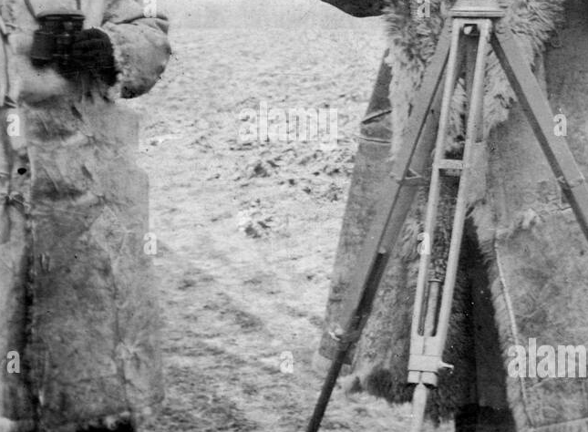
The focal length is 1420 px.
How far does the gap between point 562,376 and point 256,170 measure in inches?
46.3

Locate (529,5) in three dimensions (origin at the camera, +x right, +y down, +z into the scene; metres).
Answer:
(0.63, -0.56, 3.78)

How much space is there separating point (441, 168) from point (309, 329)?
1.00 metres

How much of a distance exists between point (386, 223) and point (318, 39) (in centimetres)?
93

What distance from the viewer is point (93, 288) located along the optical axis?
389cm

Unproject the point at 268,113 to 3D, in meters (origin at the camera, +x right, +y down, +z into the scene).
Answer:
(-0.08, -0.32, 4.35)

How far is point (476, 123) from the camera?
3553mm

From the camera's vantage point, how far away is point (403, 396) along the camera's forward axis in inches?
152

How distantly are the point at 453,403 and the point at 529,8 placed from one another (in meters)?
1.10

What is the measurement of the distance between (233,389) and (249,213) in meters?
0.54

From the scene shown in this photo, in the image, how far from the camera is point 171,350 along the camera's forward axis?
424 cm

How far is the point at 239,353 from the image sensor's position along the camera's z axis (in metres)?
4.32

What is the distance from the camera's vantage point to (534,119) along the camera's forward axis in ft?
11.8

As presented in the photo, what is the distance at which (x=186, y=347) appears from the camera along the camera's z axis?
4.26 metres

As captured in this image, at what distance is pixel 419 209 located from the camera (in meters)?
3.84

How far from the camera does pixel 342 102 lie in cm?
429

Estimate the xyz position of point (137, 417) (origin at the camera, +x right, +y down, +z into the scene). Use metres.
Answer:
(-0.44, 0.56, 3.96)

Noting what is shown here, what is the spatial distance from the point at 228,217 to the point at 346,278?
0.54 meters
